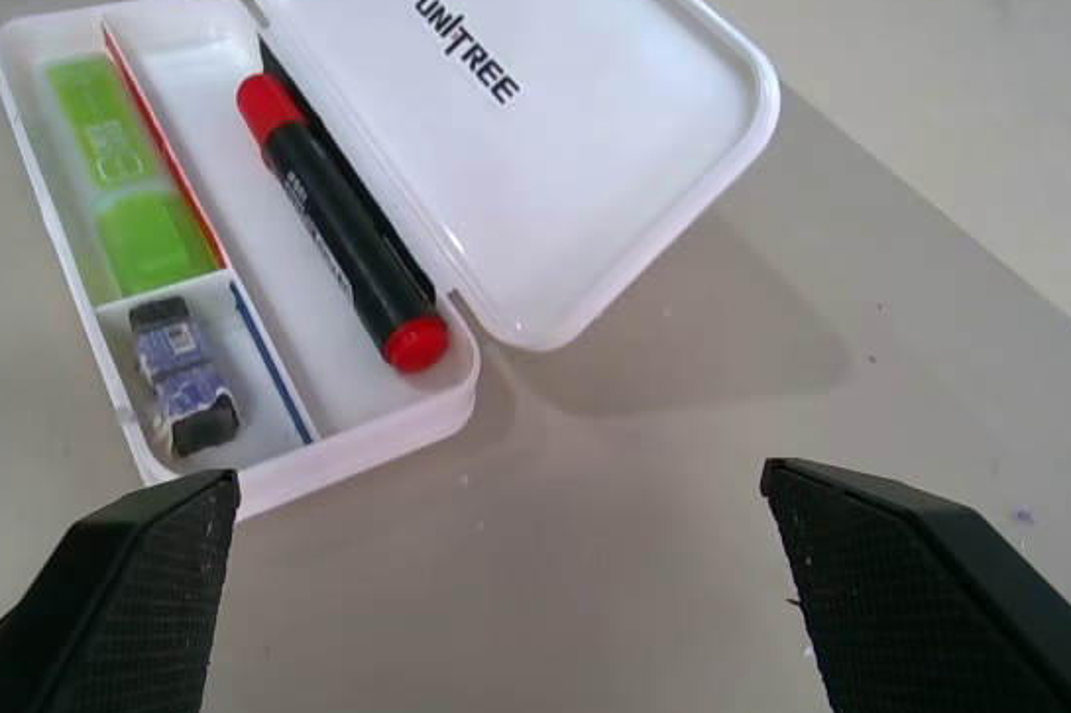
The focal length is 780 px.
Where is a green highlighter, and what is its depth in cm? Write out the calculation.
Position in the image: (152, 240)
Opposite edges: (78, 191), (158, 155)
Span in the image = √((158 − 78)² + (191 − 155)²) = 88 px
True span ≈ 2.6 cm
Distance from the camera = focal length × true span / span in the image = 780 × 2.6 / 88 = 23.0 cm
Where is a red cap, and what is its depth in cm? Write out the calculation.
Position in the image: (419, 342)
Opposite edges: (394, 367), (440, 321)
Span in the image = √((440 − 394)² + (367 − 321)²) = 65 px
True span ≈ 1.7 cm
Distance from the camera = focal length × true span / span in the image = 780 × 1.7 / 65 = 20.4 cm
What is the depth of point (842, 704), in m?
0.083
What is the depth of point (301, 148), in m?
0.232
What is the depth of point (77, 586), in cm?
6.7
